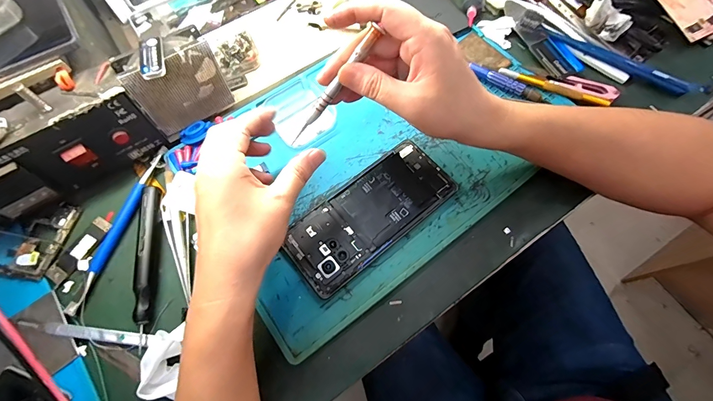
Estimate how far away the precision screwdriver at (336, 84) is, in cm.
27.0
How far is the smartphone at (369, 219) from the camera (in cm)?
31.8
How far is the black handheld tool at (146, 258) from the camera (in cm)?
30.6
